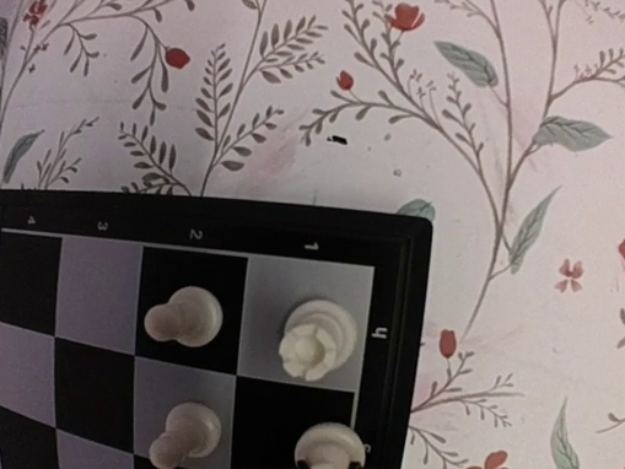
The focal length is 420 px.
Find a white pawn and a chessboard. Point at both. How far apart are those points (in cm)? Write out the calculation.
White pawn: pixel (189, 318), depth ~ 10.3 cm
Chessboard: pixel (58, 392), depth ~ 11.3 cm
Difference across the image ~ 5.9 cm
Depth difference = 11.3 - 10.3 = 1.0 cm
Distance = sqrt(difference across the image**2 + depth difference**2) = sqrt(5.9**2 + 1.0**2) = 6.0 cm
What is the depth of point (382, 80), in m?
0.122
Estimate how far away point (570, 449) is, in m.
0.115
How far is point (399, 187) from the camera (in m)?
0.121
